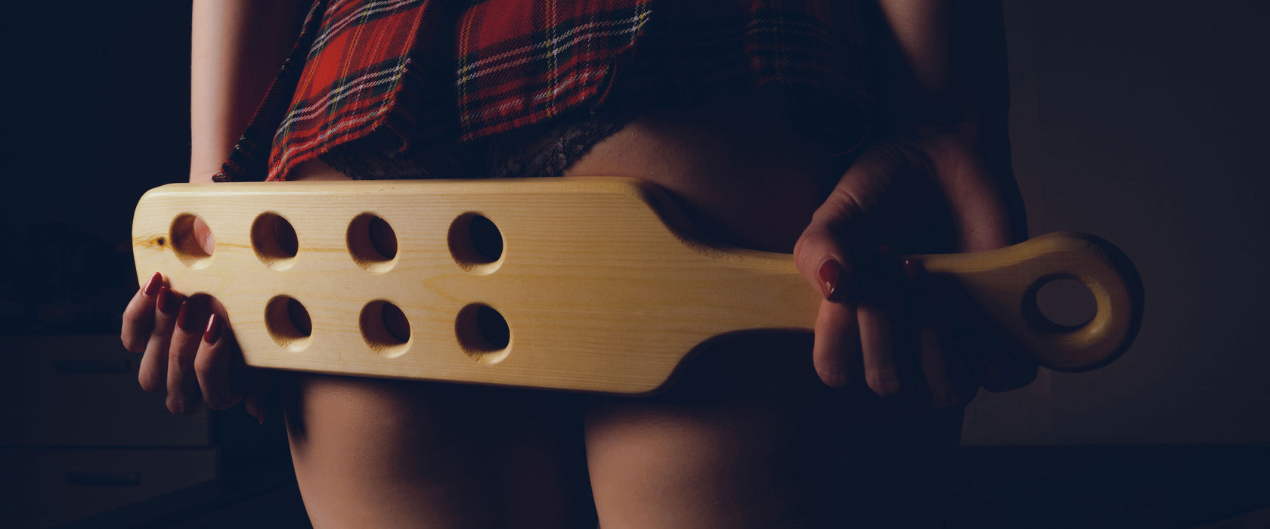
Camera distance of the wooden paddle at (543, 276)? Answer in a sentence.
It's roughly 36.6 cm from the lens.
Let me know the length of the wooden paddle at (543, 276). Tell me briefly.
Somewhere around 45.5 cm.
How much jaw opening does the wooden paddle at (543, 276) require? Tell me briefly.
9.4 cm
